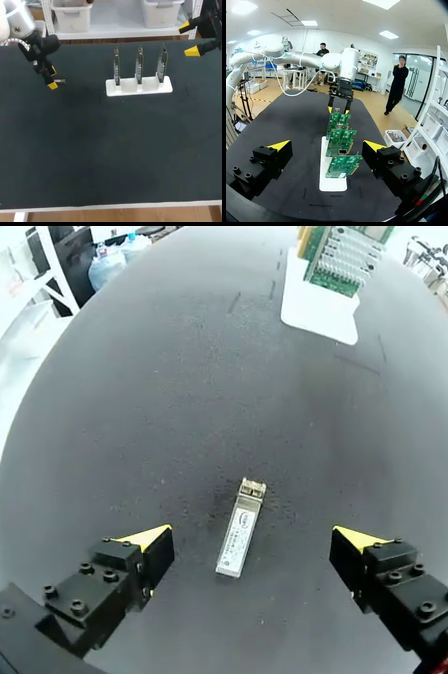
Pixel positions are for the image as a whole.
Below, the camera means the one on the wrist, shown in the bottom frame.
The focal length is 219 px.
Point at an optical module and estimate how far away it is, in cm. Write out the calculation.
Location: (242, 528)
Edges: (228, 525), (253, 532)
Size in the image = sqrt((253 - 228)^2 + (532 - 525)^2) = 26 px
Physical size: about 1.4 cm
Depth = focal length * physical size / size in the image = 219 * 1.4 / 26 = 11.8 cm
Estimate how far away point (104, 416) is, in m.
0.127
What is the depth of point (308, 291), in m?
0.160
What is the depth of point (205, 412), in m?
0.139
